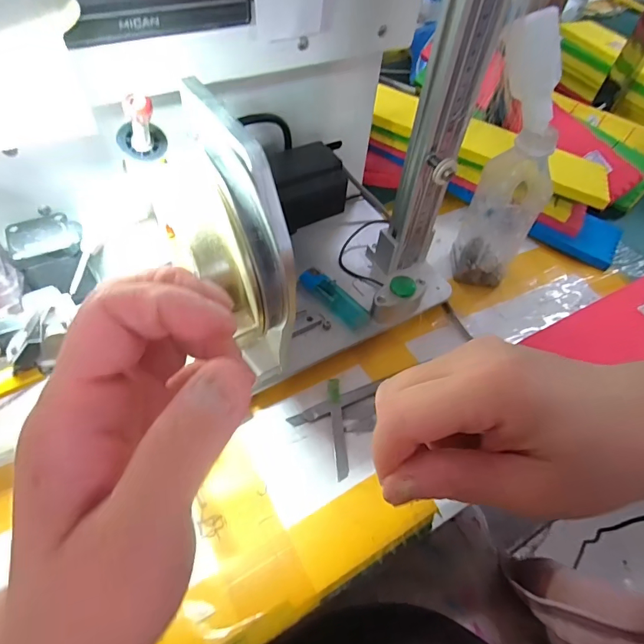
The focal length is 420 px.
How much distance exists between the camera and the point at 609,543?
0.597 meters

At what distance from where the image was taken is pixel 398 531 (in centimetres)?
29.8

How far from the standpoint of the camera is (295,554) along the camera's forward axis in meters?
0.284

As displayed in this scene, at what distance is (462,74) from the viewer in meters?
0.289

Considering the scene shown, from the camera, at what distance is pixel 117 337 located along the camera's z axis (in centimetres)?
11.3

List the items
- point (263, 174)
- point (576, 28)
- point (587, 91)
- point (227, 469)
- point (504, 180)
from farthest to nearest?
point (576, 28) → point (587, 91) → point (504, 180) → point (227, 469) → point (263, 174)

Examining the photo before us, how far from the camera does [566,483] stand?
14.3cm

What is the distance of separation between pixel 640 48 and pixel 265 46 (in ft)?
2.178

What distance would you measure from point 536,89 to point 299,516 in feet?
1.244

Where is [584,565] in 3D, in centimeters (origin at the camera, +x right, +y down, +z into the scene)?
(39.2, 36.5, 62.6)

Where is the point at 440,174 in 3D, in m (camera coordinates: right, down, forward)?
(0.091, -0.114, 0.322)

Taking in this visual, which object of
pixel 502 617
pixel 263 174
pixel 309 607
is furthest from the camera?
pixel 502 617

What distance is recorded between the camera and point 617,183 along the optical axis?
1.747 feet

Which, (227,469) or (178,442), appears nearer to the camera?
(178,442)

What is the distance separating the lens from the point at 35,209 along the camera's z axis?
319 mm

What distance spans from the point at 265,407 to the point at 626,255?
47.0 centimetres

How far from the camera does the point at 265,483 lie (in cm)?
30.7

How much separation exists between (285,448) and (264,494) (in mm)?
39

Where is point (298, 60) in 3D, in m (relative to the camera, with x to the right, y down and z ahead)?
(-0.017, -0.194, 0.311)

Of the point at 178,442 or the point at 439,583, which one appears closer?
the point at 178,442

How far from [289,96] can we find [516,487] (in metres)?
0.351

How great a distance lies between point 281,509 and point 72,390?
0.752 ft
